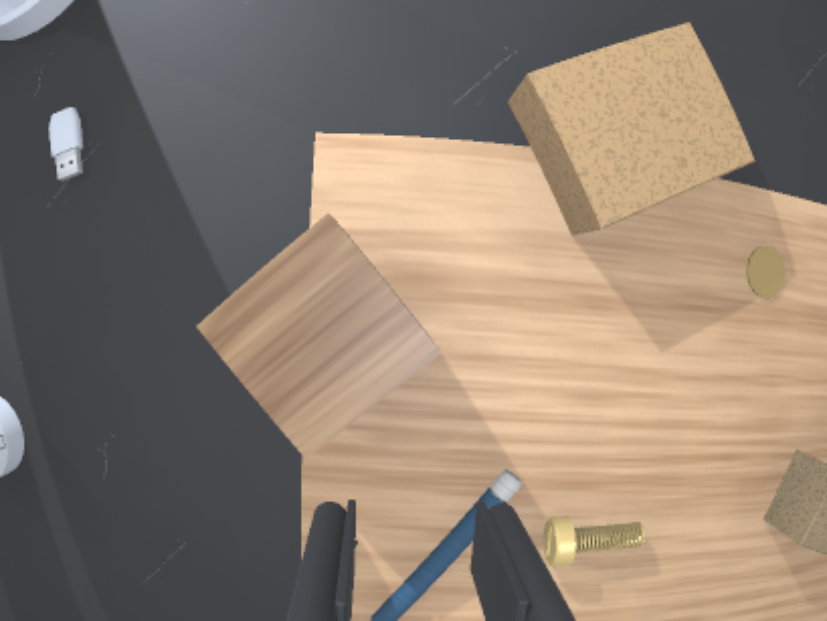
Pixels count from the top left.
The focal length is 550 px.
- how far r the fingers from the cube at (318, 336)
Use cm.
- About 7.5 cm from the cube at (318, 336).
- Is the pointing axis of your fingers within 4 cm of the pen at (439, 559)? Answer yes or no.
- no
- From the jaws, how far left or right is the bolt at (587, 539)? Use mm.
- I'd say 85 mm right.
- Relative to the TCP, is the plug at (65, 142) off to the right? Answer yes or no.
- no
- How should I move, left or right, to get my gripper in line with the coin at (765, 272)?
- That's right.
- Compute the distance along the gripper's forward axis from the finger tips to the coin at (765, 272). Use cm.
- Something like 11.0 cm.
